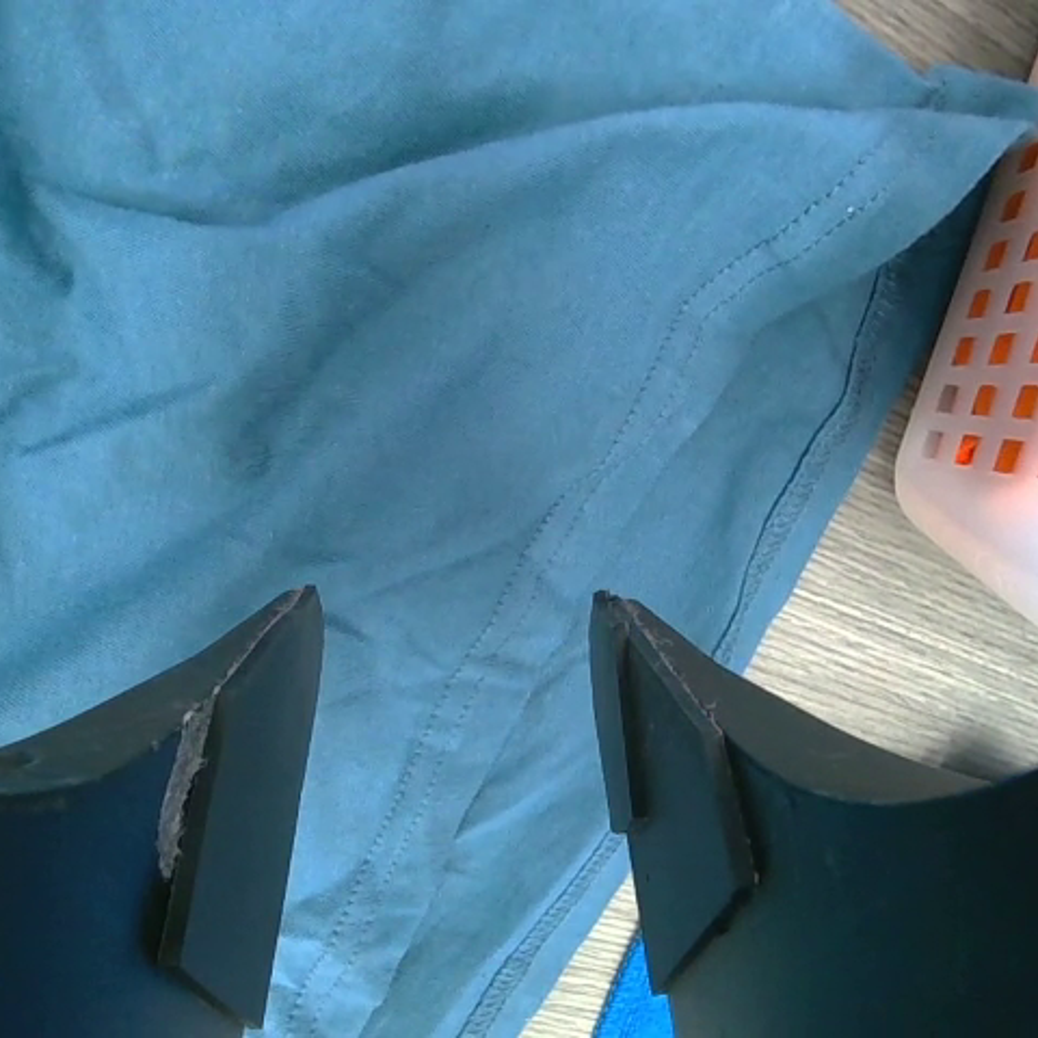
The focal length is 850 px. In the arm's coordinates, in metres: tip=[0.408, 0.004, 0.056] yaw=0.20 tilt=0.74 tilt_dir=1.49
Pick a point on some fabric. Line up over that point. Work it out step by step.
Fabric: pixel (455, 314)
Going straight down, the gripper lands at: (420, 573)
Error right in the image ≈ 0.006 m
Error up in the image ≈ 0.054 m
Image right, in the arm's axes = (cos(yaw), sin(yaw)) = (cos(0.20), sin(0.20)) = (0.980, 0.199)
Image up, in the arm's axes = (-sin(yaw), cos(yaw)) = (-0.199, 0.980)
Move = error right * image right + error up * image up = 0.006 * (0.980, 0.199) + 0.054 * (-0.199, 0.980) = (-0.005, 0.054) m
Goal = tip + move = (0.408, 0.004) + (-0.005, 0.054) = (0.403, 0.058) m
Length of the move = sqrt((-0.005)^2 + 0.054^2) = 0.054 m
Lined up before the move (within 0.02 m)? 0.054 >= 0.02, so no
